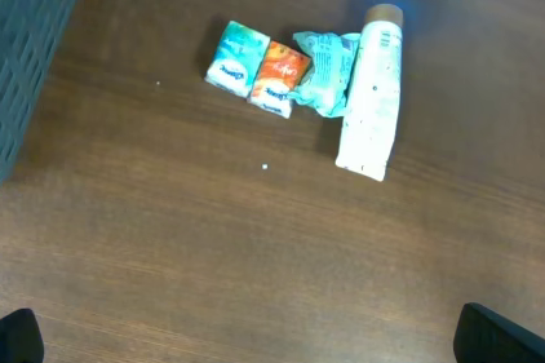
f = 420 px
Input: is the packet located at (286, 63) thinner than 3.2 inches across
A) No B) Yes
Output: B
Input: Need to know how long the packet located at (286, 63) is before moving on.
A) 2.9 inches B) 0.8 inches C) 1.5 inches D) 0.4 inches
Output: A
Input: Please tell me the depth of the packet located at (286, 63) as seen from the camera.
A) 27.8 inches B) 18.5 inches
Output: B
